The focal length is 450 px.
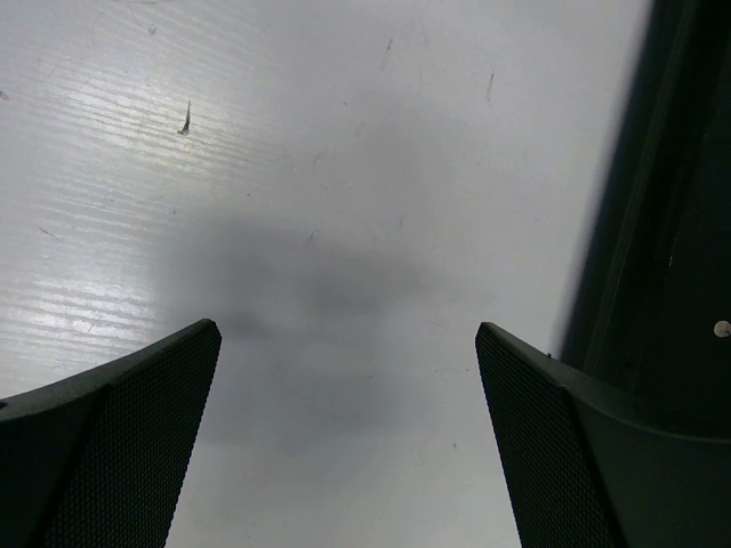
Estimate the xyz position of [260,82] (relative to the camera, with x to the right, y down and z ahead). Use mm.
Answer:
(-49, -92, 211)

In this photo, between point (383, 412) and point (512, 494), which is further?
point (383, 412)

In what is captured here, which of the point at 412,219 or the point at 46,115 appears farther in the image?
the point at 412,219

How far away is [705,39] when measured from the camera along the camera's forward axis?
0.782 feet

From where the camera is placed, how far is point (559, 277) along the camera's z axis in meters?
0.291

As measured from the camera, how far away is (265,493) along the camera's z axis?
0.249m

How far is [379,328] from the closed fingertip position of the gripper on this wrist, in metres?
0.106

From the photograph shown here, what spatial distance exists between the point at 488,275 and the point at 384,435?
0.115 m

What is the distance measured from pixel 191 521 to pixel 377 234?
0.603 ft

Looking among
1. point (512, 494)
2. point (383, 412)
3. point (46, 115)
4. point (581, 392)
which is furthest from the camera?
point (383, 412)

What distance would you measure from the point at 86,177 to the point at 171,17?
0.080 meters

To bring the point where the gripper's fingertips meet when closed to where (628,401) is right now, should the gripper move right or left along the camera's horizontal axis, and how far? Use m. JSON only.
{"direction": "right", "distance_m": 0.056}

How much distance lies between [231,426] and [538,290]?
0.665 feet

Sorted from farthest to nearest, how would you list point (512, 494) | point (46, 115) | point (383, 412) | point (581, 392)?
point (383, 412), point (46, 115), point (512, 494), point (581, 392)

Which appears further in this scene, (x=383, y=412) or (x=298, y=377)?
(x=383, y=412)

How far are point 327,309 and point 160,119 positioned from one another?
0.122 m

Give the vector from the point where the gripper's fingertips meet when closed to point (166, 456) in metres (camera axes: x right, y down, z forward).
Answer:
(-0.044, 0.027, -0.038)

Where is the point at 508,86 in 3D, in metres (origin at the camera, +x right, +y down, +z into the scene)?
(0.083, -0.110, 0.255)

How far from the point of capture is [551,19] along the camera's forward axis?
0.257m

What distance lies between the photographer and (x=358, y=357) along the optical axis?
253mm

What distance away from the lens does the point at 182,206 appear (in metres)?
0.209

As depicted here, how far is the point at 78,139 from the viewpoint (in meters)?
0.191

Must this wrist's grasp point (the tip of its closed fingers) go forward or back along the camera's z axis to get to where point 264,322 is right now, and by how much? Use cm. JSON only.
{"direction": "forward", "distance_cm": 8.2}

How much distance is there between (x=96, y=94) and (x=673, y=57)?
11.74 inches

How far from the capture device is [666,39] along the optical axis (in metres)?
0.261

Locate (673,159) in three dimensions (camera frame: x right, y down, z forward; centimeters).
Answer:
(17.0, -6.5, 24.3)

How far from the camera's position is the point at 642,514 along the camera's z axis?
0.063 metres
